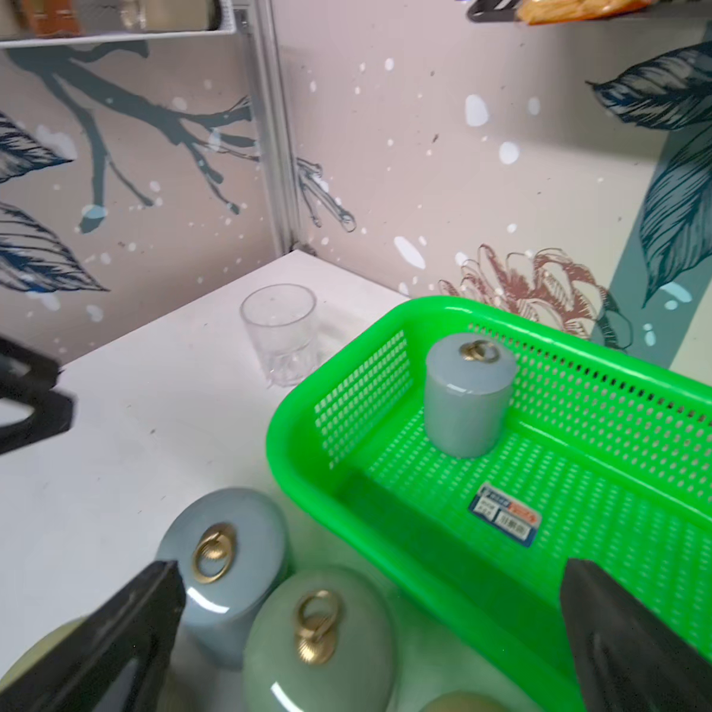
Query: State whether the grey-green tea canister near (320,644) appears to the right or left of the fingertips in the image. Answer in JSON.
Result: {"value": "left"}
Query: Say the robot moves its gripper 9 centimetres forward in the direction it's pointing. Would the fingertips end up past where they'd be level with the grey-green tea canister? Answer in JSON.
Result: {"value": true}
